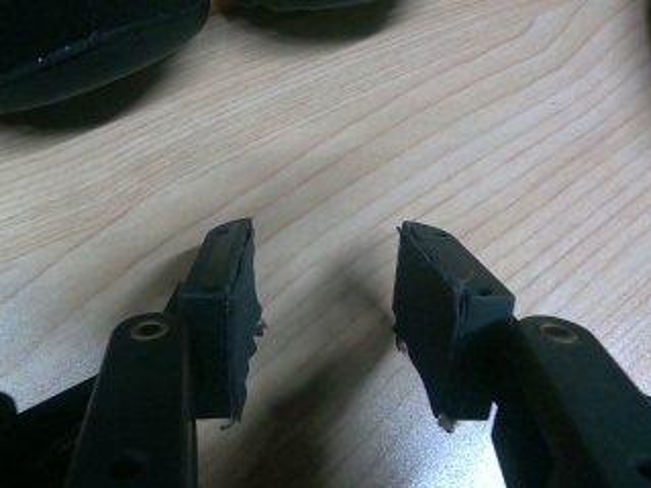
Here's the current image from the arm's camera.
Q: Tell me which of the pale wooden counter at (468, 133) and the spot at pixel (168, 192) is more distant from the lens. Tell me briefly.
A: the pale wooden counter at (468, 133)
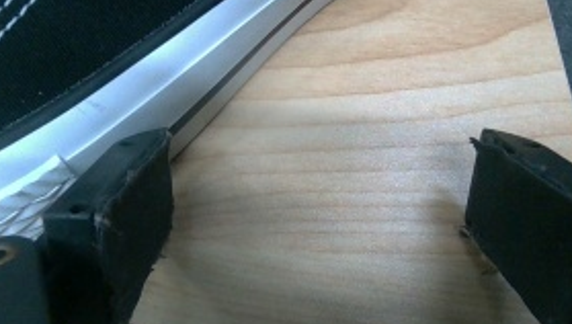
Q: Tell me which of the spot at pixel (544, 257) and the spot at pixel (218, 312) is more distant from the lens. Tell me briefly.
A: the spot at pixel (218, 312)
